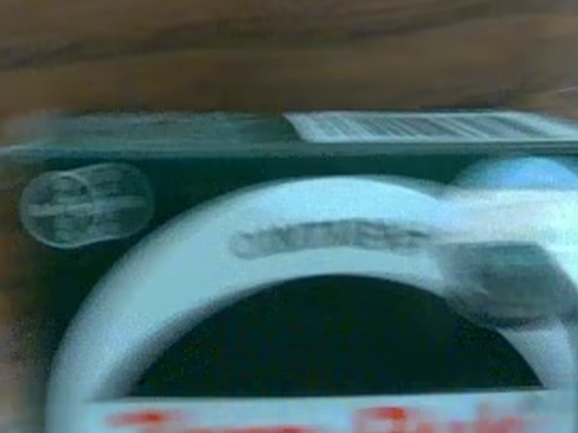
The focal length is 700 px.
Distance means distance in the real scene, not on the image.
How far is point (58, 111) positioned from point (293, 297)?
0.137ft

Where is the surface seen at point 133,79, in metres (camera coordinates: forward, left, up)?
(0.088, 0.020, 0.018)

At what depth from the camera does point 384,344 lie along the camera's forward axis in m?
0.072

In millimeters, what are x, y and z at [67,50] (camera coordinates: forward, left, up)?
(85, 29, 21)

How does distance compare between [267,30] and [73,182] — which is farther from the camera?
[267,30]

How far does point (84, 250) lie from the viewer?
0.218 feet

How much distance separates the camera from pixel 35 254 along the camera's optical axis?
6.7 cm

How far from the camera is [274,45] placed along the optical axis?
8.9 cm

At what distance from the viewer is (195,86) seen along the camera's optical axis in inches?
3.50

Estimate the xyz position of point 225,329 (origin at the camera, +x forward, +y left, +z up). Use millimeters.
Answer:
(69, 6, -11)

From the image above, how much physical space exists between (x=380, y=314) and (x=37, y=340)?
34 mm

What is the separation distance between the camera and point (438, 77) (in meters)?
0.093

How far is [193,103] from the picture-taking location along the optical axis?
9.0cm

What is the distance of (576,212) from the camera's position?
7.1 centimetres

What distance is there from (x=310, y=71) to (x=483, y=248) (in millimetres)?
34

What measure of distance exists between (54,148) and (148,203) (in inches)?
0.42

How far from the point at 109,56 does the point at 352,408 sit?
0.168 feet

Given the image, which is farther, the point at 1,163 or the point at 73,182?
the point at 1,163

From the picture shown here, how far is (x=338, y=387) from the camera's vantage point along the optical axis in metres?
0.072

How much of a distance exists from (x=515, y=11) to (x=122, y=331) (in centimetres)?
6.4

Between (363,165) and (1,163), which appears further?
(1,163)
